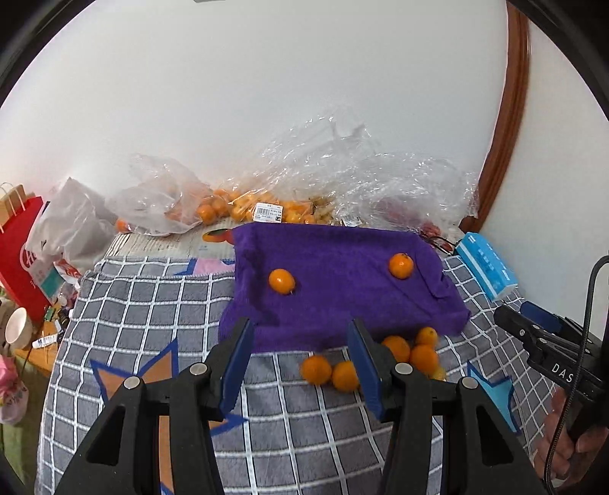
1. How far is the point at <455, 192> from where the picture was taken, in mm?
The point at <455, 192> sits about 471 mm away.
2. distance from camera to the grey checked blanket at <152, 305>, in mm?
Its depth is about 273 mm.
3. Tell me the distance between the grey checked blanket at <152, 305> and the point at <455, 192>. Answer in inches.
About 26.2 in.
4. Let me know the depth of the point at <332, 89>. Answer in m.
I'd say 0.370 m.
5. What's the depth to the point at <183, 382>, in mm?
About 66 mm.
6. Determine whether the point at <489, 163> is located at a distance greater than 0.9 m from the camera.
no
